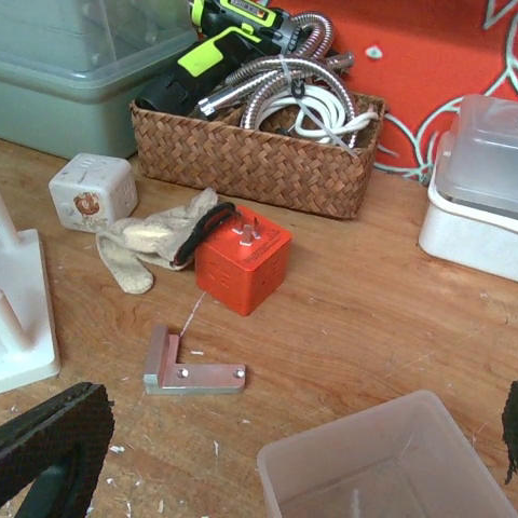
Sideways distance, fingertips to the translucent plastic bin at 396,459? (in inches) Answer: About 2.3 in right, I think.
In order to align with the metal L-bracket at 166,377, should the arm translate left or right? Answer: Going by the photo, left.
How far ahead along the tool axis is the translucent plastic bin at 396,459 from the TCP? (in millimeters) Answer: Around 115 mm to go.
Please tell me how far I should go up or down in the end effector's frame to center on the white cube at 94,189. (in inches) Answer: For the arm to point straight at the white cube at 94,189, its up/down shift in the end effector's frame is 1.7 in down.
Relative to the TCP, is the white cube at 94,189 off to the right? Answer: Nope
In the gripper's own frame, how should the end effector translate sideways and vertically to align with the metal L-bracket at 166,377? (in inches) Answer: The gripper should go 4.0 in left and 5.4 in down.
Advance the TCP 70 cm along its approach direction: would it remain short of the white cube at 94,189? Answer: Nope
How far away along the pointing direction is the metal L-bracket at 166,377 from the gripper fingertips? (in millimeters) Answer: Around 155 mm forward.
